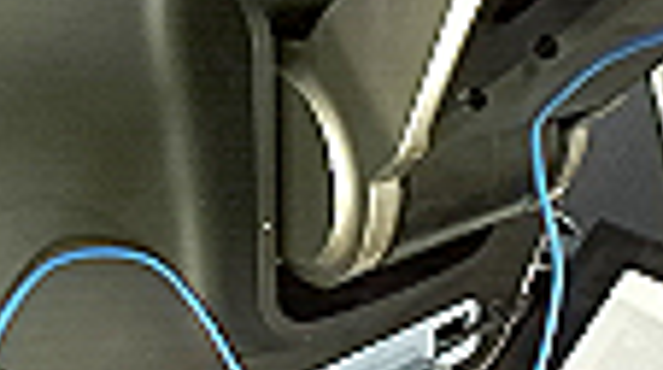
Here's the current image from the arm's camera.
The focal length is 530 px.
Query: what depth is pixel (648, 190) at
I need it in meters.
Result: Approx. 1.542 m.
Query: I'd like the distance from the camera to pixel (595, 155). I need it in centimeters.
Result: Approx. 127.5 cm.
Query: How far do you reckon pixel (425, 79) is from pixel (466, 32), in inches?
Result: Approx. 0.8 in.
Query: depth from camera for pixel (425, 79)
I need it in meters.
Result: Approx. 0.198 m.
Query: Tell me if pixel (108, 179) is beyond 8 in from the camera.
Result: Yes.
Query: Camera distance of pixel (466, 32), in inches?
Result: Approx. 7.5 in.
